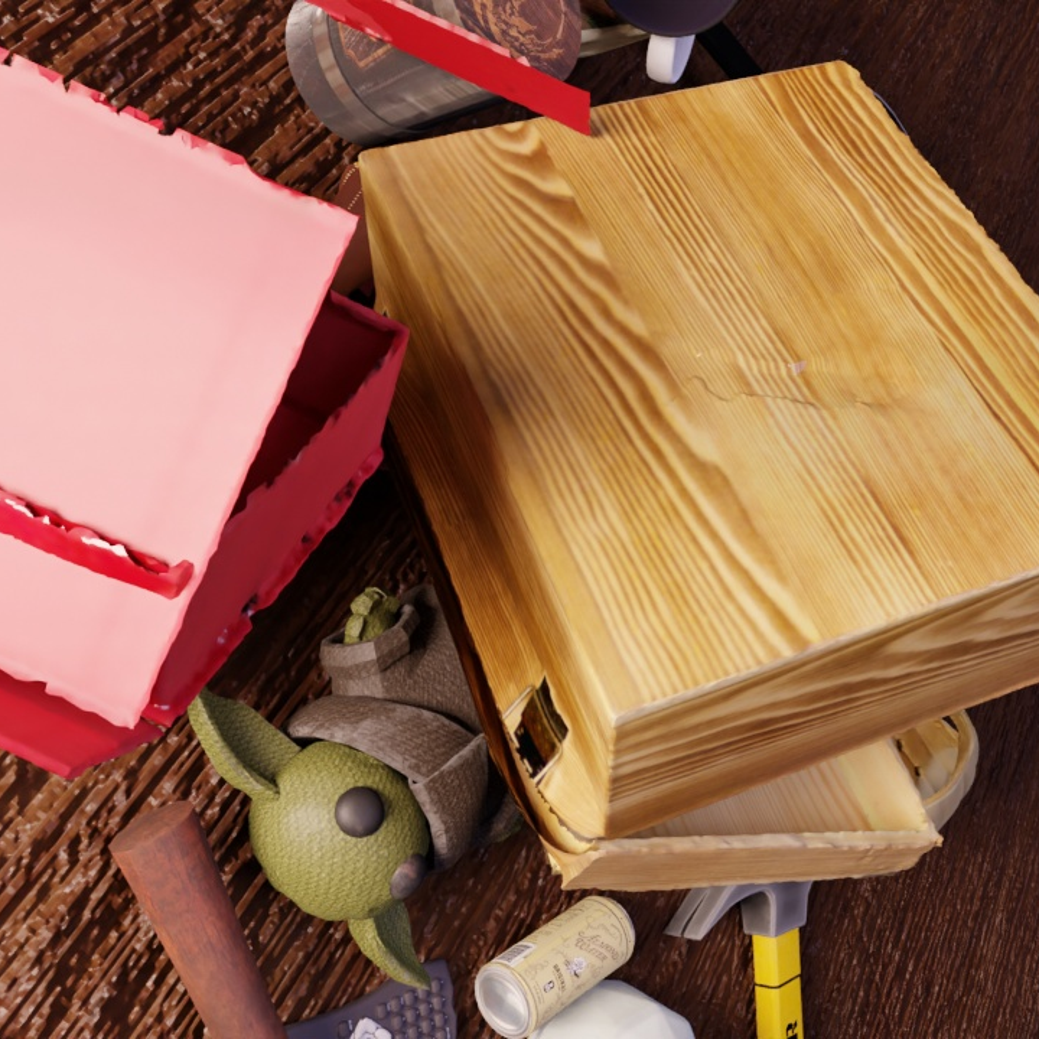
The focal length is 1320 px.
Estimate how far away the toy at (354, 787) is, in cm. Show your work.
Edges: (366, 590), (425, 988)
Actual size ≈ 17.0 cm
Apparent size = √((425 − 366)² + (988 − 590)²) = 402 px
Depth = focal length × actual size ÷ apparent size = 1320 × 17.0 ÷ 402 = 55.8 cm
